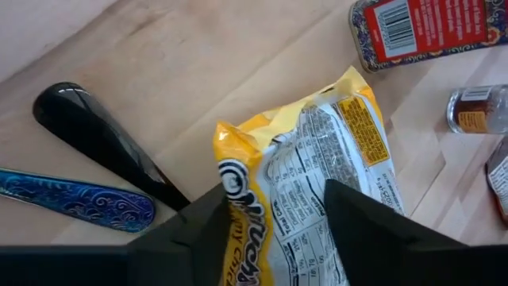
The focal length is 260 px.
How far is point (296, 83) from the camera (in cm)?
14.6
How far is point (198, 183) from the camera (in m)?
0.124
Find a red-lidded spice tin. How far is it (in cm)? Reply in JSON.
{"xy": [408, 31], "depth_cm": 14.1}
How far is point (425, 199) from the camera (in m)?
0.226
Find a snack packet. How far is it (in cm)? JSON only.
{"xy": [313, 141], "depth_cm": 11.4}
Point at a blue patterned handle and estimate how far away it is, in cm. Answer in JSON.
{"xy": [113, 207], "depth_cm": 10.4}
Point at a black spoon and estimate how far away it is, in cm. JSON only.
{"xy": [69, 112], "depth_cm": 9.4}
